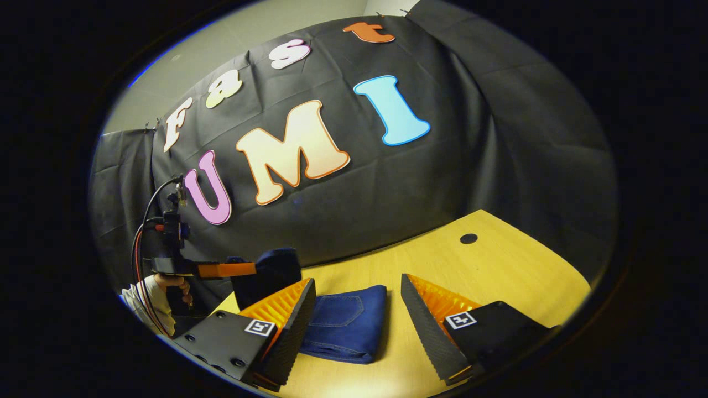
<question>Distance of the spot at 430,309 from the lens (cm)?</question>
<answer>8.3</answer>
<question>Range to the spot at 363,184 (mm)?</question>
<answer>555</answer>
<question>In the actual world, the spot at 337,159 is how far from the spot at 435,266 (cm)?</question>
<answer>45.2</answer>
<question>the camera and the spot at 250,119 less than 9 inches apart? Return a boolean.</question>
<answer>false</answer>
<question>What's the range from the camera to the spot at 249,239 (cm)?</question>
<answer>61.5</answer>
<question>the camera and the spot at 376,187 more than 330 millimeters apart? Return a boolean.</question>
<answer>true</answer>
